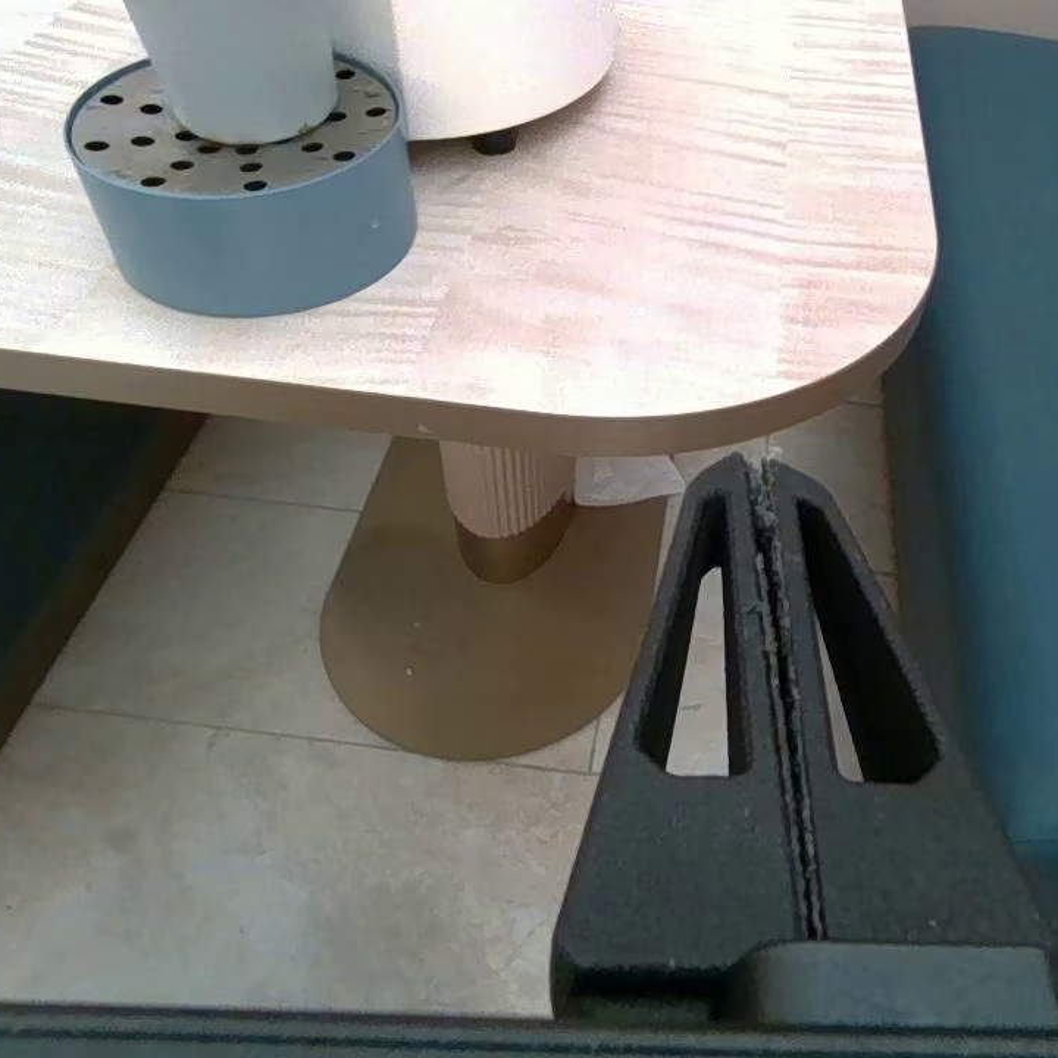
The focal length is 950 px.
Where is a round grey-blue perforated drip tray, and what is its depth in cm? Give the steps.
Location: (254, 229)
Opposite edges: (87, 191), (410, 184)
Apparent size = sqrt((410 - 87)^2 + (191 - 184)^2) = 323 px
Physical size: about 11.2 cm
Distance from the camera = focal length * physical size / apparent size = 950 * 11.2 / 323 = 32.9 cm
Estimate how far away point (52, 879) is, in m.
0.937
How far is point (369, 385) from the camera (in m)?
0.337
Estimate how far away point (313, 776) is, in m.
1.024
